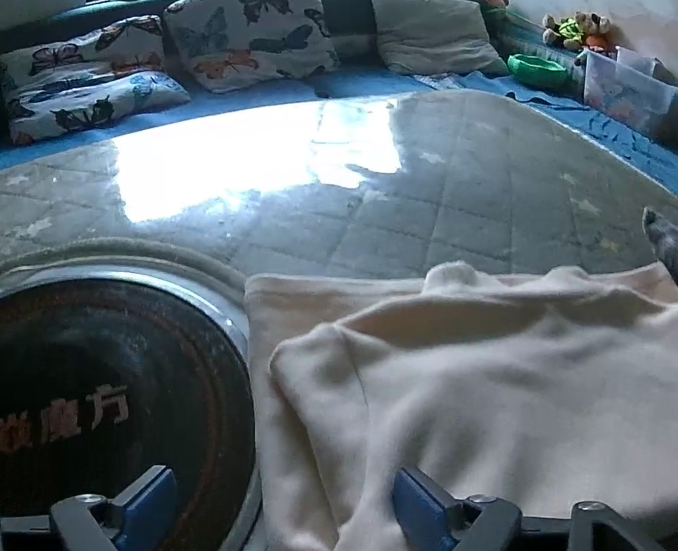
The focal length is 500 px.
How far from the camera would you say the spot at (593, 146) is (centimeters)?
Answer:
53.6 centimeters
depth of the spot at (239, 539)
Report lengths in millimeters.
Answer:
162 millimeters
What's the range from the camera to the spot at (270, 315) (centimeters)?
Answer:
24.0 centimeters
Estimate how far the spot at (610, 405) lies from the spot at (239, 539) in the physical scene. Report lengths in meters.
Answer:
0.171 meters
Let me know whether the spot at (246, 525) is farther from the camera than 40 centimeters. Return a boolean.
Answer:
false
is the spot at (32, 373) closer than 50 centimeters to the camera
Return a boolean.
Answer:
true
